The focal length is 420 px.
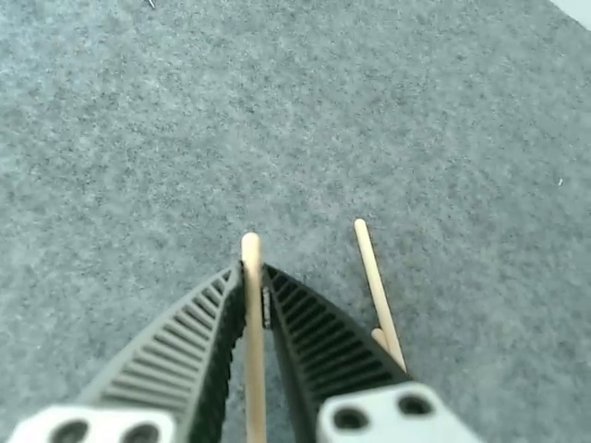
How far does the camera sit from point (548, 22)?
31.7 centimetres

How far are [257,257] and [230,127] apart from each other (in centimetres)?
9.7

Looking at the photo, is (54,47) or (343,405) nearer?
(343,405)

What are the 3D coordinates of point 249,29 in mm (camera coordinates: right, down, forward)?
(-26, -110, 239)

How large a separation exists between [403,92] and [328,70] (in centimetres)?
4.7

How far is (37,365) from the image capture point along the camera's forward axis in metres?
0.151

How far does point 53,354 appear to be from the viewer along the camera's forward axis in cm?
15.3

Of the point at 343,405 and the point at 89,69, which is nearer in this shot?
the point at 343,405

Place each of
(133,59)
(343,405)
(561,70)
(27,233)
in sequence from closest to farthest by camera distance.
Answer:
(343,405), (27,233), (133,59), (561,70)

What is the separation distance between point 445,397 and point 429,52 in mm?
207

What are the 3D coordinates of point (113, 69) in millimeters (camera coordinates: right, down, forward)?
(-90, -75, 206)

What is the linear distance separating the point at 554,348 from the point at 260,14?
24.0 cm

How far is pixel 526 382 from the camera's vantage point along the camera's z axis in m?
0.196

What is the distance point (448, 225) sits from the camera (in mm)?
221

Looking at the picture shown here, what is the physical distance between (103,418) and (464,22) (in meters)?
0.317

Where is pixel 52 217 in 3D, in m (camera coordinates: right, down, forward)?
(-0.100, -0.002, 0.172)

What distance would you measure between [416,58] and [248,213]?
156 millimetres

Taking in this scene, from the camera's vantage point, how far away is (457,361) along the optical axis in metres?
0.191

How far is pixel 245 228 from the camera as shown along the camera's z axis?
191 millimetres

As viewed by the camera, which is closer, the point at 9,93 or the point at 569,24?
the point at 9,93

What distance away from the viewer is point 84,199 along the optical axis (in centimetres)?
17.8

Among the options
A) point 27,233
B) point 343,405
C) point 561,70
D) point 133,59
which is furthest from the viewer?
point 561,70

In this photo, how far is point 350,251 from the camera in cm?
20.0
